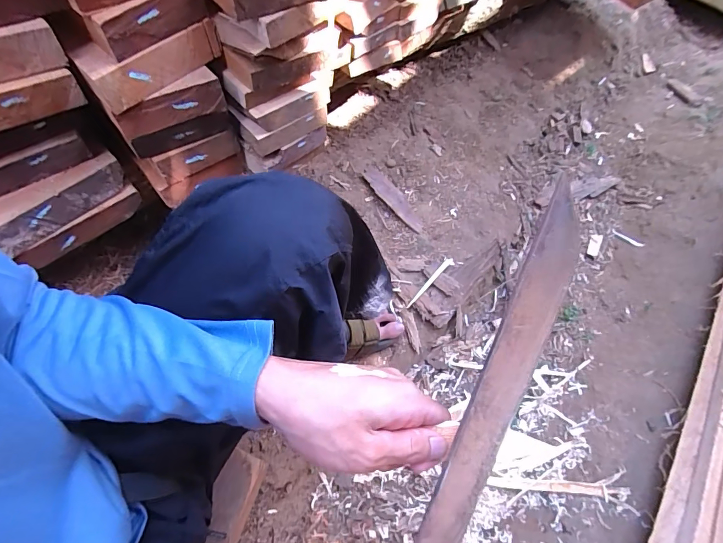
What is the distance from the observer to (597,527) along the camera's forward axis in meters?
0.645

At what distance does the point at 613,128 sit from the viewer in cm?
121.0

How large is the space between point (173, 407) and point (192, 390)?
2.6 centimetres

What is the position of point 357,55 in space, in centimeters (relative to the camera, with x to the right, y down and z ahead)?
(-0.8, -39.3, 71.5)

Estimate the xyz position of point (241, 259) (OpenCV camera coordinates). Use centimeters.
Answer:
(-8.5, -0.8, 27.8)

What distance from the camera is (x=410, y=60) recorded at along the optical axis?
1082 millimetres

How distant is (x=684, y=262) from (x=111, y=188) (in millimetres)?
1147

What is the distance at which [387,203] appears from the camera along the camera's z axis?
2.940 feet

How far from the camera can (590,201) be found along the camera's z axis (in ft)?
3.470

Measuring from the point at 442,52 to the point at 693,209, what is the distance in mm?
779

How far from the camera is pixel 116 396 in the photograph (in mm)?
271

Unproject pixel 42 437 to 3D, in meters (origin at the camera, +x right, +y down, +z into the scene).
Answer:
(-0.215, 0.112, 0.265)

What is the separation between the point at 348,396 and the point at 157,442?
0.192 meters

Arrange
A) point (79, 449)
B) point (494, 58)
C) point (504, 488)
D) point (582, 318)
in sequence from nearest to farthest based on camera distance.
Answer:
point (79, 449) < point (504, 488) < point (582, 318) < point (494, 58)

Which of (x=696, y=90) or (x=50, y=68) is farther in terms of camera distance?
(x=696, y=90)

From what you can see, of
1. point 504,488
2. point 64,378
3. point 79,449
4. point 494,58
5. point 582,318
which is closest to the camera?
point 64,378

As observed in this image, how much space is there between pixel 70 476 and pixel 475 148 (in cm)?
103.4

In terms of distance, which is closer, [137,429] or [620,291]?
[137,429]

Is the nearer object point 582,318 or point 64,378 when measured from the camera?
point 64,378

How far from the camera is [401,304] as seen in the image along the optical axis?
2.562ft

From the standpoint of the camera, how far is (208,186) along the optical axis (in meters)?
0.291

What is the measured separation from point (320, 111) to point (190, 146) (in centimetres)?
18.7

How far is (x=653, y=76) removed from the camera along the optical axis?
129.3cm
